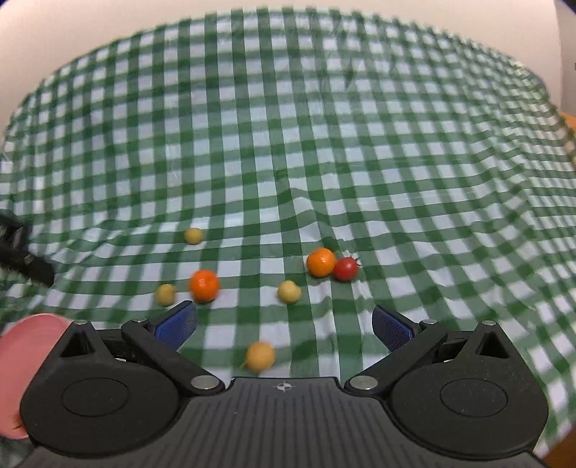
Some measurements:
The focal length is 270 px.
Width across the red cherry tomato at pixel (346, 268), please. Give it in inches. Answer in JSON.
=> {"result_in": 1.2}
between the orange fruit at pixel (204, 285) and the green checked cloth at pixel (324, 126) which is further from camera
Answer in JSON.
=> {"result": "green checked cloth"}
